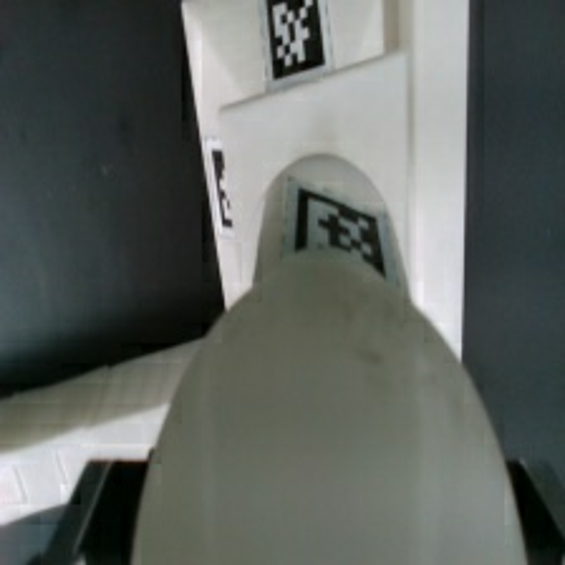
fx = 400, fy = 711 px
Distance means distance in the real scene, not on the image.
The straight-line distance between the point at 109,359 and the point at 394,87 is sixteen centimetres.
The straight-line distance between the point at 69,210 and the point at 205,245 is six centimetres.
The straight-line distance between the point at 109,430 and the point at 147,349 is three centimetres.
Seen from the camera, the point at 109,359 lies at a depth of twenty centimetres.
